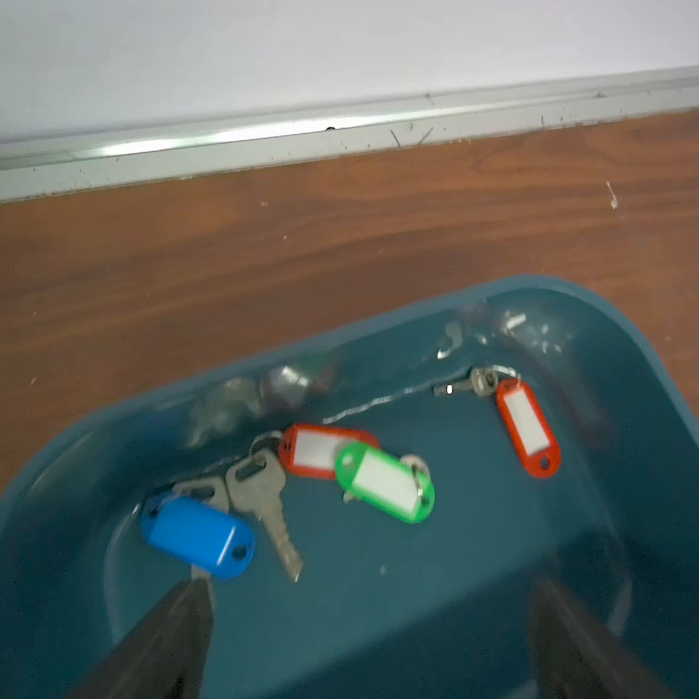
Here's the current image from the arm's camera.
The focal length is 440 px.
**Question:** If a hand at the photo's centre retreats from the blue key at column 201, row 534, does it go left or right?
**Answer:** Right.

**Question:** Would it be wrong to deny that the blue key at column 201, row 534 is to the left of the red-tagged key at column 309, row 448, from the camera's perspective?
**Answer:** Yes.

